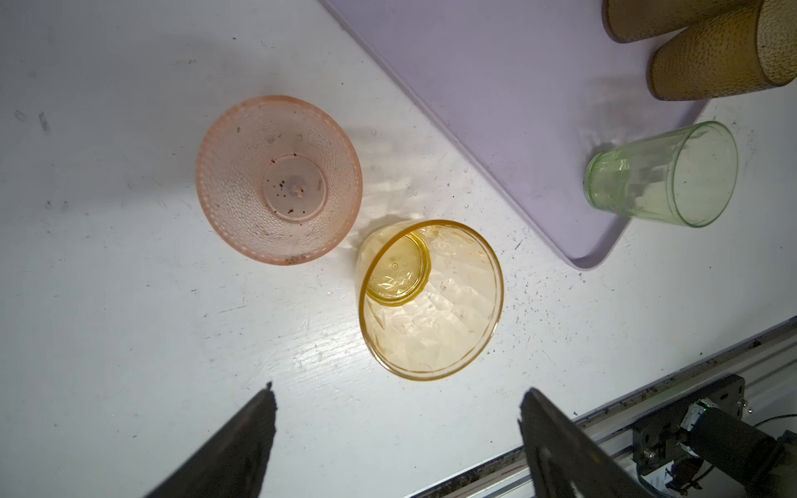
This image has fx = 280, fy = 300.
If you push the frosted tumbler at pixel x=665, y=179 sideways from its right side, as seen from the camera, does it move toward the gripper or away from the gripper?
toward the gripper
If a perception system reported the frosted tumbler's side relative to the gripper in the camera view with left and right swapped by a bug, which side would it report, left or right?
left
